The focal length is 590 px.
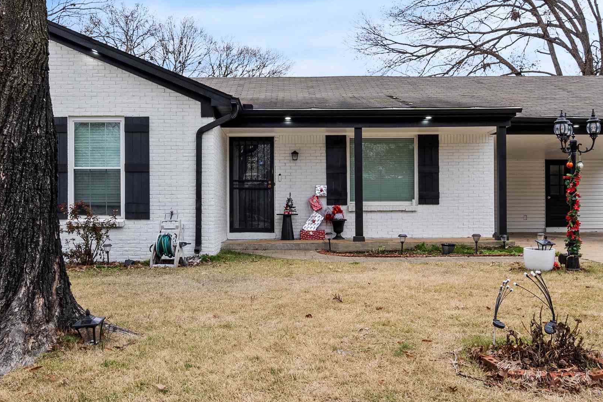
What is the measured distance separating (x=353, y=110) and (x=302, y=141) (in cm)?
186

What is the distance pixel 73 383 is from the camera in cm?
372

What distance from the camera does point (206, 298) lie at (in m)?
6.48

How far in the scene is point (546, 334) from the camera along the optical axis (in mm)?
4251

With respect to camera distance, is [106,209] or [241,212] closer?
[106,209]

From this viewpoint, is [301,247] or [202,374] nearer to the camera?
[202,374]

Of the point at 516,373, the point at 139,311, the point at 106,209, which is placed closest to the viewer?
the point at 516,373

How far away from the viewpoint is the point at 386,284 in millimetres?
7515

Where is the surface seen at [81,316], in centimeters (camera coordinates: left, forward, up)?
(175, 468, -91)

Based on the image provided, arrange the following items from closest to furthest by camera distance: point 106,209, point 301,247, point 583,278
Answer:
1. point 583,278
2. point 106,209
3. point 301,247

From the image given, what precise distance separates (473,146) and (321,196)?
329 cm

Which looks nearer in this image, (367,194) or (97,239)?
(97,239)

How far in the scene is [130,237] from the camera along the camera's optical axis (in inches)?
377

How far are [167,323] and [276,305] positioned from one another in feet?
4.00

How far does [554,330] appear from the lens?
406 cm

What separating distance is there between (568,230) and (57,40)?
8.31m

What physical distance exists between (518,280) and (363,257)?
119 inches

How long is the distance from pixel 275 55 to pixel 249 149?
18045 millimetres

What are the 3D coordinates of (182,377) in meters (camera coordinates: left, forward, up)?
(0.78, 3.88, -1.13)

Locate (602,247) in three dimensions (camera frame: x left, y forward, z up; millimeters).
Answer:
(-5768, 11918, -873)

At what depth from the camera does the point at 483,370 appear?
404cm

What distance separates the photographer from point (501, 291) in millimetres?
4216

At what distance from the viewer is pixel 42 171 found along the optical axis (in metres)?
4.27
